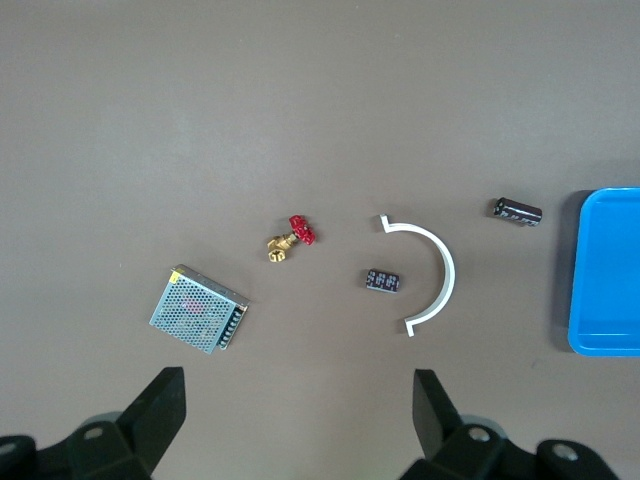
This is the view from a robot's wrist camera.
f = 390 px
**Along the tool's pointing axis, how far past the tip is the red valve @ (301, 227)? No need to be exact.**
43 cm forward.

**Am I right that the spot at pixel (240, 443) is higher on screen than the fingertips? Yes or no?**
No.

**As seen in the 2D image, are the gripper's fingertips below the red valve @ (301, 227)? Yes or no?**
Yes.

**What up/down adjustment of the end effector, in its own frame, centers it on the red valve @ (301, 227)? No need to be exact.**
5 cm up.

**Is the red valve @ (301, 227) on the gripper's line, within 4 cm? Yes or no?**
no

